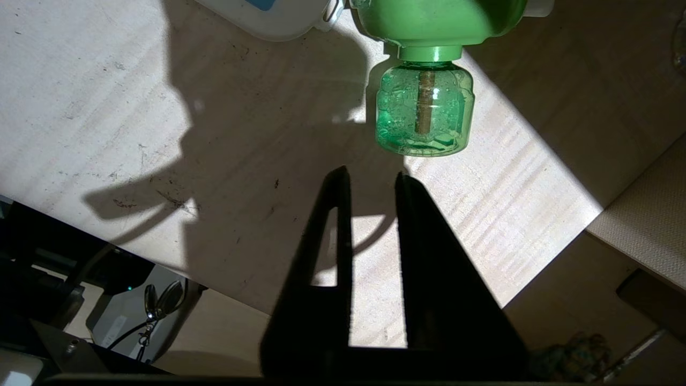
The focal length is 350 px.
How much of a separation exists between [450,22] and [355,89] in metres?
0.054

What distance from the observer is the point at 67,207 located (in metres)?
0.161

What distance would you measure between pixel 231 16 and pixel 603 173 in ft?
0.739

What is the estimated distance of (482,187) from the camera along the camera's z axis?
0.659 ft

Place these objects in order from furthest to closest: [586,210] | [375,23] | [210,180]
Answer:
[586,210], [210,180], [375,23]

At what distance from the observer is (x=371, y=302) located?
218 mm

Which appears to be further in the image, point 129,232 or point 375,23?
point 129,232

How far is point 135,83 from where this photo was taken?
0.484ft

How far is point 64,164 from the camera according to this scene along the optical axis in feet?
0.506

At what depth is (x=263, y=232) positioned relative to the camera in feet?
0.612

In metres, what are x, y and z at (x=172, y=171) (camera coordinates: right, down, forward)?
(-0.081, -0.011, 0.165)

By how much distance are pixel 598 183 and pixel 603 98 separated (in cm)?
5.4

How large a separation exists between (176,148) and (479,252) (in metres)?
0.182

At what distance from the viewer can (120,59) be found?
0.143 meters

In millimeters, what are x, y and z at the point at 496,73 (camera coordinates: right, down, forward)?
(79, -63, 177)

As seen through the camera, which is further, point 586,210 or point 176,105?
point 586,210

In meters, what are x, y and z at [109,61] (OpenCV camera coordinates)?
(-0.097, -0.056, 0.143)

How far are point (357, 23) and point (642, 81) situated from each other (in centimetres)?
16.4

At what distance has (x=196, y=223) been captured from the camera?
0.581 feet

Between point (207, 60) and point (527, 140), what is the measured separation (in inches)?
6.72

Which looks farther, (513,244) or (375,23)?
(513,244)

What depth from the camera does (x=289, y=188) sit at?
0.179 m

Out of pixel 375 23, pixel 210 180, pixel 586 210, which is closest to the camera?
pixel 375 23
